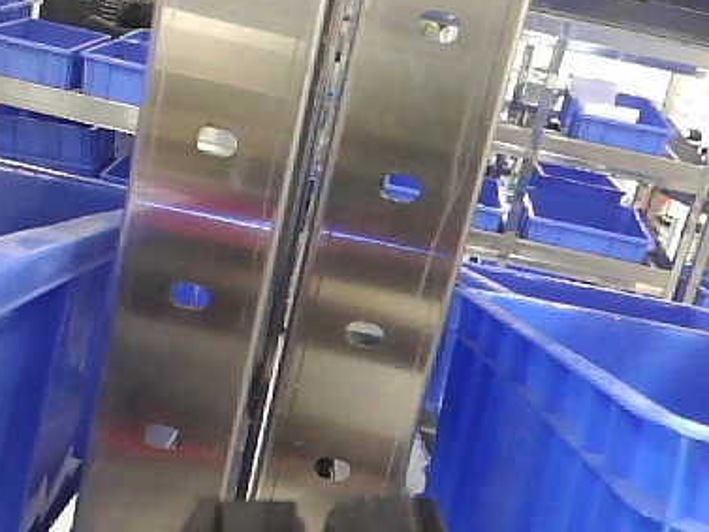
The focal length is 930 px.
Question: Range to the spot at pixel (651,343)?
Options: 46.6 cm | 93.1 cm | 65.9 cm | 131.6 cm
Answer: 65.9 cm

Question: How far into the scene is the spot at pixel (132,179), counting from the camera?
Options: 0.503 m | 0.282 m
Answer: 0.282 m

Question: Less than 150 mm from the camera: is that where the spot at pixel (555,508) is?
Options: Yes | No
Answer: No

